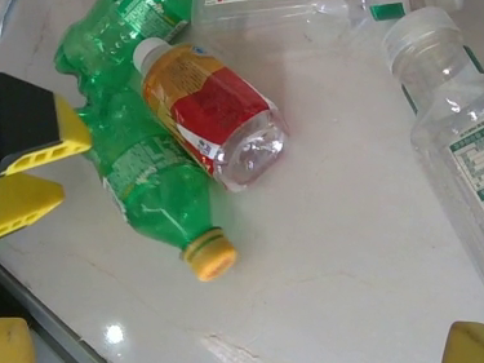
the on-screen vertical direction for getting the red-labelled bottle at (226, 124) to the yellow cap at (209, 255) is down
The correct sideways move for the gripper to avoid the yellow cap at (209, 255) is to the right.
